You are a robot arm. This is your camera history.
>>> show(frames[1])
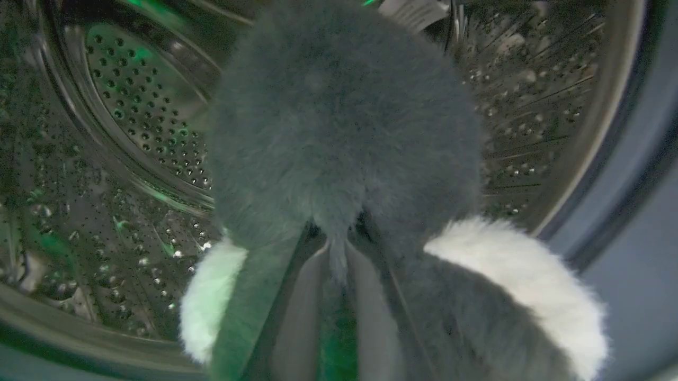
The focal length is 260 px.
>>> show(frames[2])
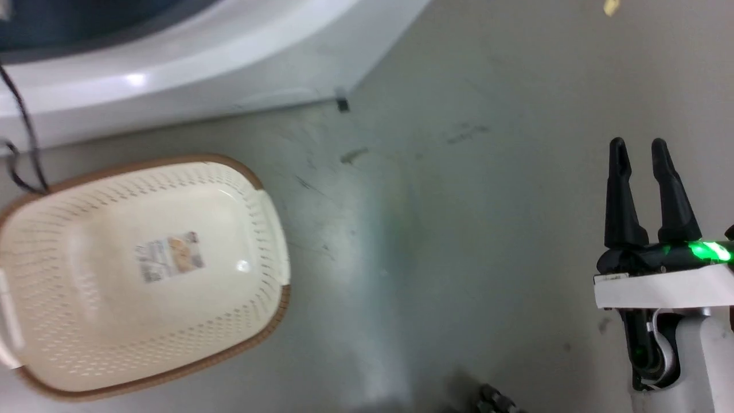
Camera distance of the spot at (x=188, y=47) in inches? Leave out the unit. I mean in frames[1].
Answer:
11.9
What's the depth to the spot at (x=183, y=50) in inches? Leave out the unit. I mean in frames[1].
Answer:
12.0
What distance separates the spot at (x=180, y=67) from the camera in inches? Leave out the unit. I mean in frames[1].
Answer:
12.4
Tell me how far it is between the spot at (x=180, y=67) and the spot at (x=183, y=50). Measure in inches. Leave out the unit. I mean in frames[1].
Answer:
0.8
